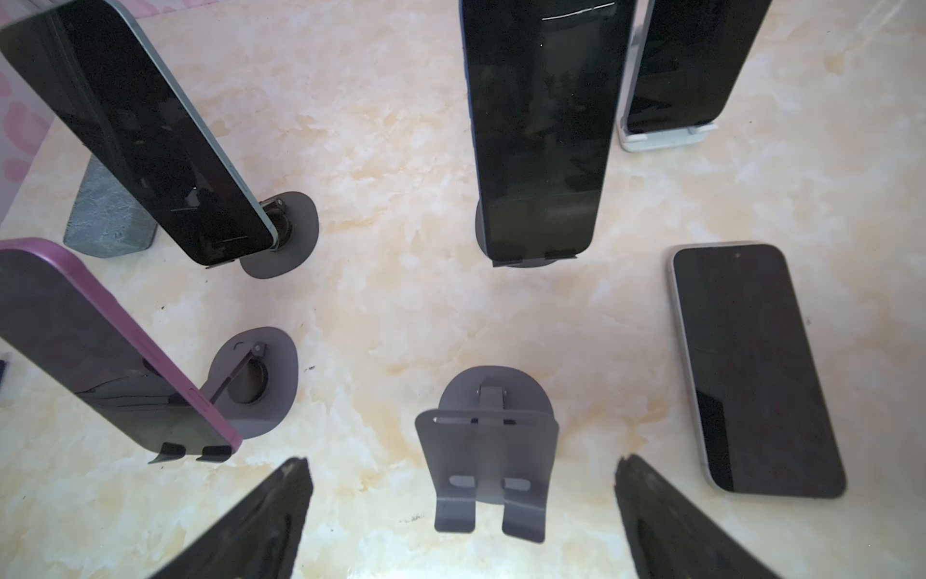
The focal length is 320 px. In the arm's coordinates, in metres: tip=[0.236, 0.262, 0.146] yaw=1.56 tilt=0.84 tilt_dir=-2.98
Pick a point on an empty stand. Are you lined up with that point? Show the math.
Empty stand: at (488, 452)
Where the gripper would land if lowered straight down: (483, 458)
Error right in the picture ≈ 0.002 m
Error up in the picture ≈ 0.002 m
Picture right, in the arm's axes = (cos(yaw), sin(yaw)) = (cos(1.56), sin(1.56)) = (0.011, 1.000)
Picture up, in the arm's axes = (-sin(yaw), cos(yaw)) = (-1.000, 0.011)
Move = error right × picture right + error up × picture up = 0.002 × (0.011, 1.000) + 0.002 × (-1.000, 0.011) = (-0.002, 0.002) m
Target = tip + move = (0.236, 0.262) + (-0.002, 0.002) = (0.234, 0.264) m
Length of the move = √((-0.002)² + 0.002²) = 0.003 m
Lined up (within 0.02 m)? 0.003 < 0.02, so yes
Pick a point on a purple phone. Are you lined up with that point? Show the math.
Purple phone: at (109, 351)
Where the gripper would land if lowered straight down: (483, 458)
Error right in the picture ≈ -0.175 m
Error up in the picture ≈ 0.042 m
Picture right, in the arm's axes = (cos(yaw), sin(yaw)) = (cos(1.56), sin(1.56)) = (0.011, 1.000)
Picture up, in the arm's axes = (-sin(yaw), cos(yaw)) = (-1.000, 0.011)
Move = error right × picture right + error up × picture up = -0.175 × (0.011, 1.000) + 0.042 × (-1.000, 0.011) = (-0.044, -0.175) m
Target = tip + move = (0.236, 0.262) + (-0.044, -0.175) = (0.192, 0.087) m
Length of the move = √((-0.044)² + (-0.175)²) = 0.180 m
Lined up (within 0.02 m)? 0.180 ≥ 0.02, so no
